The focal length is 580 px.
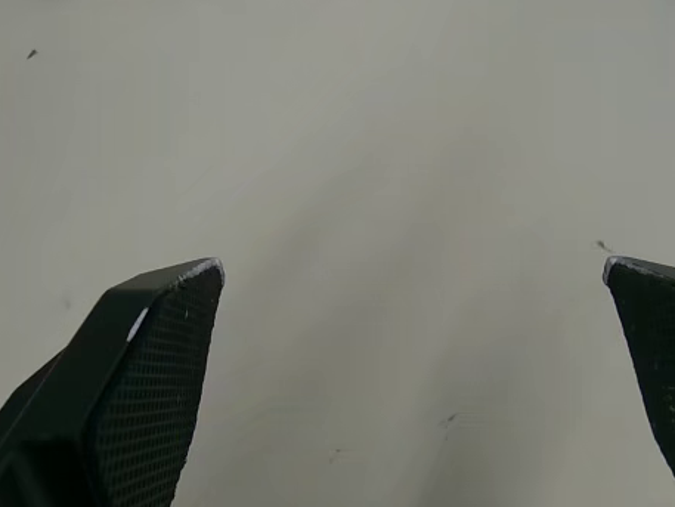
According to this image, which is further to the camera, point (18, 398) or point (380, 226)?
point (380, 226)

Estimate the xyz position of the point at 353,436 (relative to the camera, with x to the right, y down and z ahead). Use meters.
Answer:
(0.004, 0.047, 0.153)

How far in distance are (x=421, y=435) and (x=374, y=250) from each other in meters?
0.061

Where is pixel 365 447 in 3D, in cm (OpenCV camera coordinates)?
(0.7, 5.0, 15.2)

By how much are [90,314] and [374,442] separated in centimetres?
9.7

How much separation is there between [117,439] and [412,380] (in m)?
0.107

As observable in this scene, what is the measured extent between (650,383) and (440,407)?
7.5 centimetres

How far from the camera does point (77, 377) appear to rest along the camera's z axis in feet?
0.212

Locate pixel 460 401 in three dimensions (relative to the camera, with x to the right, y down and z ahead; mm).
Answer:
(33, 39, 156)

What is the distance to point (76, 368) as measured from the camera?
6.6 centimetres

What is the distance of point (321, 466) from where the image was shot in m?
0.147

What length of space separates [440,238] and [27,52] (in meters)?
0.209

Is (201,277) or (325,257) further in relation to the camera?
(325,257)

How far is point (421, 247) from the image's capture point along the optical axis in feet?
0.615

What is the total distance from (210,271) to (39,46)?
227 millimetres

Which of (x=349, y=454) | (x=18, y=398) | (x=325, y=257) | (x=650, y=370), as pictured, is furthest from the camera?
(x=325, y=257)

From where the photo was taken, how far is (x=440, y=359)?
0.163m

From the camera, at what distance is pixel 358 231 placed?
0.638 feet

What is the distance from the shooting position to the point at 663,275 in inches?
3.31

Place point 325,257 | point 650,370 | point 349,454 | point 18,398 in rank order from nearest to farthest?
1. point 18,398
2. point 650,370
3. point 349,454
4. point 325,257

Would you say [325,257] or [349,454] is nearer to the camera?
[349,454]

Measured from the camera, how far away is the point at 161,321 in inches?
3.01

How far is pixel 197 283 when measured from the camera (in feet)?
0.301
